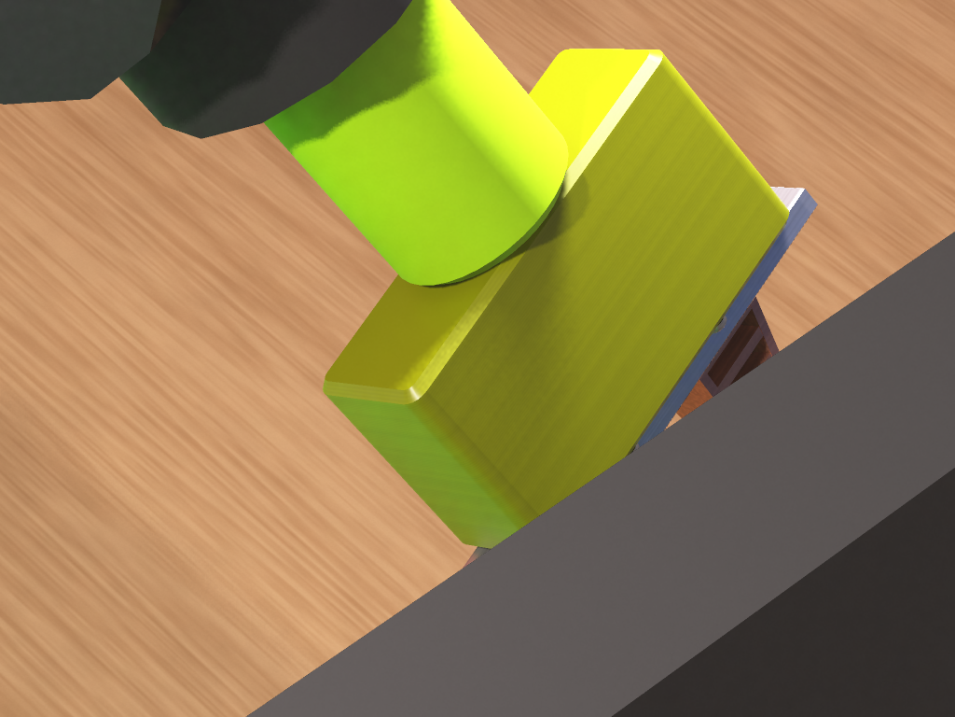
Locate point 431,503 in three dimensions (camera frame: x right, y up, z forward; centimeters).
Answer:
(-0.9, -2.9, 80.5)

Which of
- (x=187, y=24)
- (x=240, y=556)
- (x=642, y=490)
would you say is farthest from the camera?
(x=240, y=556)

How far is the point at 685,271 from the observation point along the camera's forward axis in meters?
0.806

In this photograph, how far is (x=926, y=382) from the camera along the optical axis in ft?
1.172

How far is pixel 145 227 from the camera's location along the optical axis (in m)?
2.013

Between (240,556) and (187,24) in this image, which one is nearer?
(187,24)

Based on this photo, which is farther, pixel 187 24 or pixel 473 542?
pixel 473 542

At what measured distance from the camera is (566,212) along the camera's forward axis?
0.786 m

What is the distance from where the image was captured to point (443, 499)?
79.9 cm

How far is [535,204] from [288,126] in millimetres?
51

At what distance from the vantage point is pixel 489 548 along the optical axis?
81.1cm

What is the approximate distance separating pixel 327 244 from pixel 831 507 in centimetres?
166.5

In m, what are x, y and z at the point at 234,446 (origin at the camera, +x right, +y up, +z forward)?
(-0.116, -0.042, 1.913)

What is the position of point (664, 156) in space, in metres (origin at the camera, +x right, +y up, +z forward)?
(0.037, 0.040, 0.801)

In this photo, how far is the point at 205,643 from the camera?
72.07 inches

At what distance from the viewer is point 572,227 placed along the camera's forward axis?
2.584 ft

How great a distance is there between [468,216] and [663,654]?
43.8cm

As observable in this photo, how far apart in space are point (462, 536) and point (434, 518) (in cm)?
107.5

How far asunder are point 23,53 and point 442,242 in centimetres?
10.0

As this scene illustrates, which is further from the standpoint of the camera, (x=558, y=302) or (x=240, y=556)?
(x=240, y=556)

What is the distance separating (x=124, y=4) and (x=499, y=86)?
102 mm

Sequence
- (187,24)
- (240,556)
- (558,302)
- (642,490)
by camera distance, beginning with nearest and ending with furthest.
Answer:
(642,490) → (187,24) → (558,302) → (240,556)

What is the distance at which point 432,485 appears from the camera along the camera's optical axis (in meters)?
0.796
